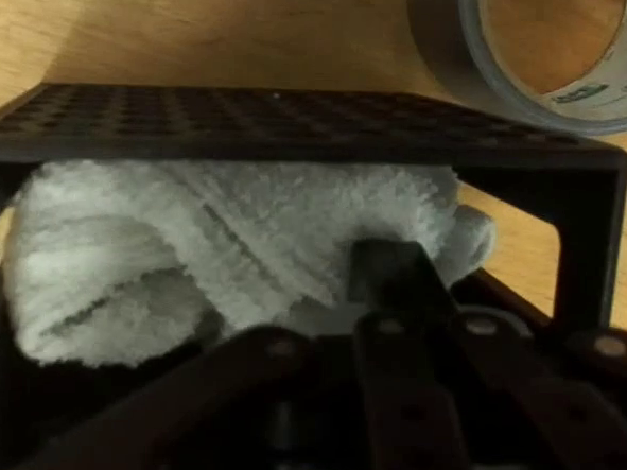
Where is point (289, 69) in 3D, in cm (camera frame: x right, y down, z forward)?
(-0.9, -5.9, 27.4)

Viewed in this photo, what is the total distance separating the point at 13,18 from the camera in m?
0.250

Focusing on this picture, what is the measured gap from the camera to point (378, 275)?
0.154m

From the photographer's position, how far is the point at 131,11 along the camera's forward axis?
0.257m

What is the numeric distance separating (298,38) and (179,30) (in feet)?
0.138

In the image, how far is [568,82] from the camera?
29.9 cm

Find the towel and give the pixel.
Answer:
[173, 247]

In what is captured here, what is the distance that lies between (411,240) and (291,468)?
0.062 metres

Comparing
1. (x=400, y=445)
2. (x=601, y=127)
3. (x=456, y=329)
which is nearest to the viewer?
(x=400, y=445)

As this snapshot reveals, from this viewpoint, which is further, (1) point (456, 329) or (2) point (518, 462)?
(1) point (456, 329)

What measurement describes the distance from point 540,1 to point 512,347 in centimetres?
19.9

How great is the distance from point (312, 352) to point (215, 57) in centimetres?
16.8

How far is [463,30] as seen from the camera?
0.768 feet

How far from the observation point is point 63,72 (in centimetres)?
25.8

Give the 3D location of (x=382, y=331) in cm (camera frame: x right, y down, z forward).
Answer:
(1.1, 1.5, 12.8)

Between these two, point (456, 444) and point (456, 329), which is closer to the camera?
point (456, 444)

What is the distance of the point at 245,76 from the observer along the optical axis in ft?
0.892

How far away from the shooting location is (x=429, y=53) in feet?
0.893

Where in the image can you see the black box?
(291, 144)
